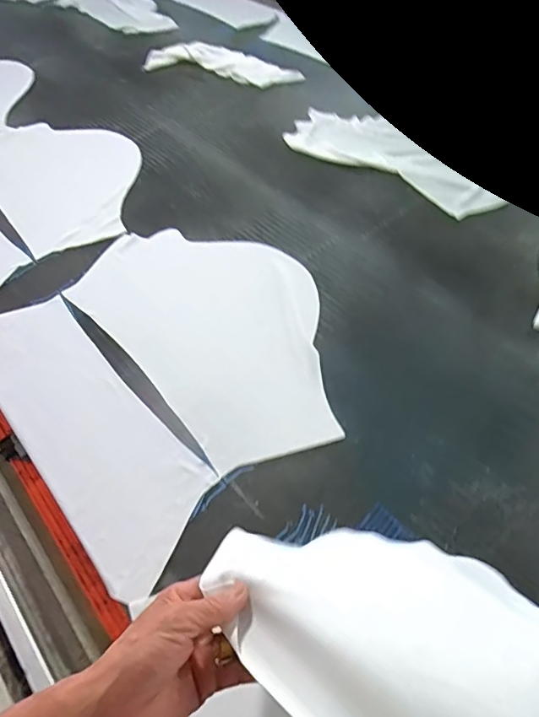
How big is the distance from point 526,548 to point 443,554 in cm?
10.8

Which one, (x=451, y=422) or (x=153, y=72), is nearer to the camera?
(x=451, y=422)

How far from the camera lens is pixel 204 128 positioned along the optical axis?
3.469ft

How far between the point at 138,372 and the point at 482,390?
1.459 ft

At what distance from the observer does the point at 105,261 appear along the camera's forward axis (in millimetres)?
808

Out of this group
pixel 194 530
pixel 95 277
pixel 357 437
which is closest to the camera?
pixel 194 530

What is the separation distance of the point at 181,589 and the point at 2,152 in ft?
3.62

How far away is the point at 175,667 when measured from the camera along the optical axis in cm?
32.3

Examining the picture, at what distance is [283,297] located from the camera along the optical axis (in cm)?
71.8

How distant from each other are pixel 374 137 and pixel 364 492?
0.74 meters

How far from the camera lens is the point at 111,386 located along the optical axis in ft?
2.14

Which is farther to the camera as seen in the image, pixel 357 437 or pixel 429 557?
pixel 357 437

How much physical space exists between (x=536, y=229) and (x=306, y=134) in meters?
0.49

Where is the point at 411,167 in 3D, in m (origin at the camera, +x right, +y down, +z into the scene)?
(0.257, -0.348, 0.895)

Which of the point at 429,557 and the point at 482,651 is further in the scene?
the point at 429,557

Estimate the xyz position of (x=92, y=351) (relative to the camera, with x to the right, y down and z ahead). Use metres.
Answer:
(-0.250, -0.010, 0.694)

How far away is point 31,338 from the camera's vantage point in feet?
2.34

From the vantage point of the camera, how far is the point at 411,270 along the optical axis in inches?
29.25

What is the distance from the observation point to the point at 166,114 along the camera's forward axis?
110.7 centimetres

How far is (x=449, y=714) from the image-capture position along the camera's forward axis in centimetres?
30.6

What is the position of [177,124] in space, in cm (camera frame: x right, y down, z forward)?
(-20.0, -51.2, 107.5)

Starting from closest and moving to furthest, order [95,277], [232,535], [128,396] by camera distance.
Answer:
[232,535], [128,396], [95,277]

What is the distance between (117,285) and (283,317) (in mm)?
276
